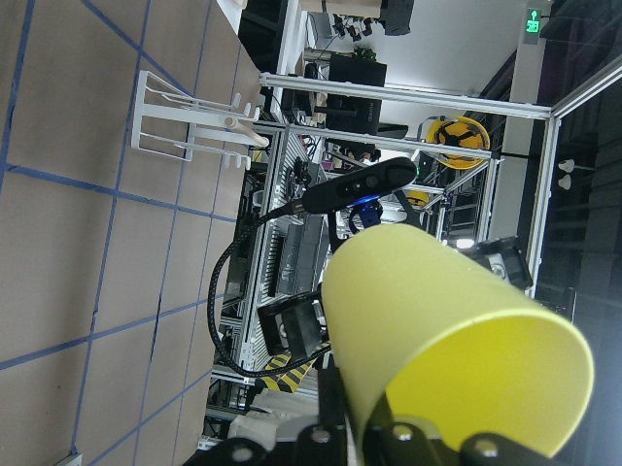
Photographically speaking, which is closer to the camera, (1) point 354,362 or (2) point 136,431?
(1) point 354,362

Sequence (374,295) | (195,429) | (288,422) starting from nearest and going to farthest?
(288,422), (374,295), (195,429)

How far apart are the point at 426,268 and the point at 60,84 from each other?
0.59 meters

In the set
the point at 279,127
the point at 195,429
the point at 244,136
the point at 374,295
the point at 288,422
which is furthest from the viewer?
the point at 279,127

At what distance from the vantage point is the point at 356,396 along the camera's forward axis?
13.3cm

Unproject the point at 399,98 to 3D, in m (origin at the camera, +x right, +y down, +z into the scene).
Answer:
(0.266, -0.421, 1.392)

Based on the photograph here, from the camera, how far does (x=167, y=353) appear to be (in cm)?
106.0

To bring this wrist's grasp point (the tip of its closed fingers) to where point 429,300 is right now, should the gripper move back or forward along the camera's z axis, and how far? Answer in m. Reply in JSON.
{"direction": "back", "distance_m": 0.026}

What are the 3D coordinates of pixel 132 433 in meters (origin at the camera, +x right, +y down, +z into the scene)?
(-0.380, 0.418, 0.945)

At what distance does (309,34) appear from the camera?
248.7 cm

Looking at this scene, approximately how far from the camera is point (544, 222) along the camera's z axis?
1.29 m

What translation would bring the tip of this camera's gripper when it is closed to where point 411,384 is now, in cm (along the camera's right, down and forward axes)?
(2.8, 0.5, 2.8)

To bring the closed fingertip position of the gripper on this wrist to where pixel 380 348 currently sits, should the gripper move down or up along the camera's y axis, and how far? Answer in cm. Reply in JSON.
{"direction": "up", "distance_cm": 2.5}

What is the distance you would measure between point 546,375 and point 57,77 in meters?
0.63

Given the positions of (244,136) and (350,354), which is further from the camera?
(244,136)

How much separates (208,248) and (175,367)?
31.8 cm

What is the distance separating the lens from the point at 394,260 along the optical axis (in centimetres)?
16.5

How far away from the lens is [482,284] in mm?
138

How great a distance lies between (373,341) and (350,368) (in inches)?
0.51

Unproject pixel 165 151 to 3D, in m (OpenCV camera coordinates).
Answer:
(-0.292, -0.164, 0.889)

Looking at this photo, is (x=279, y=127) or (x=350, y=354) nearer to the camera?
(x=350, y=354)

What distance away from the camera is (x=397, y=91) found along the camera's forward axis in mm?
1385

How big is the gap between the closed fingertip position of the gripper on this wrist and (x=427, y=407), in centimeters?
4.5

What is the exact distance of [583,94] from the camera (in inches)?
43.15

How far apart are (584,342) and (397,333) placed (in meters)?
0.06

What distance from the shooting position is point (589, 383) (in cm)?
13.9

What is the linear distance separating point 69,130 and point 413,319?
61.8 centimetres
